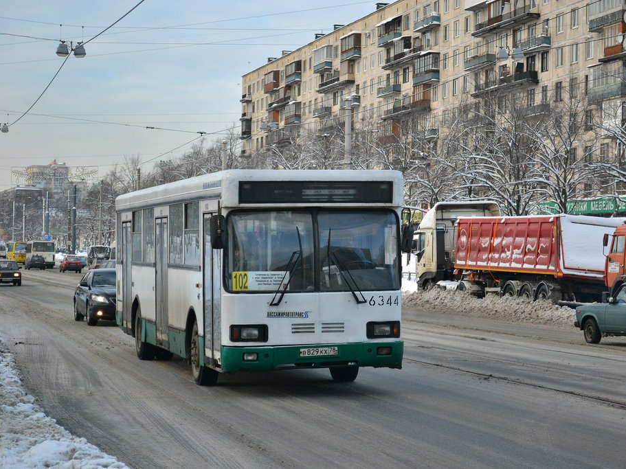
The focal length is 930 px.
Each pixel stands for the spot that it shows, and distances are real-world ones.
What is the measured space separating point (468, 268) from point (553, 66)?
124 ft

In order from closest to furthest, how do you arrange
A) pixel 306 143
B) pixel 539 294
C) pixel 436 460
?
pixel 436 460 < pixel 539 294 < pixel 306 143

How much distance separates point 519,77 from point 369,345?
58714mm

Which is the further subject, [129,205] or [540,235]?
[540,235]

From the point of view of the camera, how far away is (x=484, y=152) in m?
43.2

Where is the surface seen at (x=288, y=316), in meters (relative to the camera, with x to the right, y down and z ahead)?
(-0.27, 0.93, 10.52)

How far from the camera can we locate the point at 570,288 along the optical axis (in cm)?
2768

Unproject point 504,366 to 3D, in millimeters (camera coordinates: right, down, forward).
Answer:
(2857, 1966, 13775)

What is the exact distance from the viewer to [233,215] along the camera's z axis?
34.9ft

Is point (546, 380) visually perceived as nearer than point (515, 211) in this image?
Yes

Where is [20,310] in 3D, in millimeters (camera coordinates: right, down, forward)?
(-8783, 2289, 27808)

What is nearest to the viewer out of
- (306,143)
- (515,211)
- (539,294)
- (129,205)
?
(129,205)

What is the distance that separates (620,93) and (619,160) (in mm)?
11571

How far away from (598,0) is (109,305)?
155 feet

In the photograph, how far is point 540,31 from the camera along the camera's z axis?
223 ft

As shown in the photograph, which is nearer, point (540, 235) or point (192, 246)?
point (192, 246)

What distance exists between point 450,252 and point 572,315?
425 inches

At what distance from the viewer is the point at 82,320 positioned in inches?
953

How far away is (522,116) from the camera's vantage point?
44.0 meters

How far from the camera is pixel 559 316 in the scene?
25.1 metres

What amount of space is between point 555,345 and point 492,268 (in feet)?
44.1

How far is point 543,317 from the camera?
25.5 m

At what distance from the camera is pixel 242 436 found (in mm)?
8284
